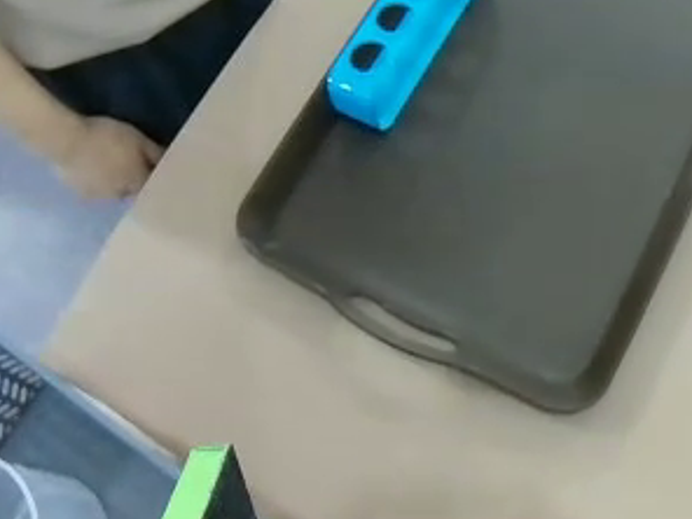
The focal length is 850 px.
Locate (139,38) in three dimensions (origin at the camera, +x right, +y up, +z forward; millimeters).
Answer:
(-176, 183, 683)

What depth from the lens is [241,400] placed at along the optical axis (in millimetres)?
597

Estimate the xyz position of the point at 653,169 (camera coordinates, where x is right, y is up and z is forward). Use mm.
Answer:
(225, 65, 593)

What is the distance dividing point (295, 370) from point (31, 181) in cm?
136.6

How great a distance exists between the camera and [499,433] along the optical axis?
0.560 metres

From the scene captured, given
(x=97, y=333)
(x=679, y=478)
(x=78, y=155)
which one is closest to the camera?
(x=679, y=478)

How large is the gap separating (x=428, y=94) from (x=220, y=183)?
175mm

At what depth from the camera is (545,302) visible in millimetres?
577

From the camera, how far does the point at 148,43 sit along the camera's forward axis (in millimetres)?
709

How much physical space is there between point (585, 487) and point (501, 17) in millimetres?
367

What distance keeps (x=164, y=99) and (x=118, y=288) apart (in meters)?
0.227

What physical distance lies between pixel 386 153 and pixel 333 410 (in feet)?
0.640

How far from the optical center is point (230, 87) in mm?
679

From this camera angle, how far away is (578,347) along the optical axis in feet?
1.851

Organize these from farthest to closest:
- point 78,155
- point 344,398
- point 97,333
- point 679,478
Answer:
point 78,155 > point 97,333 > point 344,398 > point 679,478

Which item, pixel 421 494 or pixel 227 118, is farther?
pixel 227 118

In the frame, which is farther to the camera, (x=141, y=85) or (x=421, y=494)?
(x=141, y=85)

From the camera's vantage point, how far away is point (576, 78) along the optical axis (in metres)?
0.625

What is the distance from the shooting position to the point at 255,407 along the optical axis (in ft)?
1.948

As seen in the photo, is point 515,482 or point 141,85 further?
point 141,85

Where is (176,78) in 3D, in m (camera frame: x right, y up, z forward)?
(-0.159, 0.167, 0.770)

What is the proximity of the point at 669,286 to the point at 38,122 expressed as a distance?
1.740ft

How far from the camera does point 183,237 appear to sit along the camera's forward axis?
2.111ft
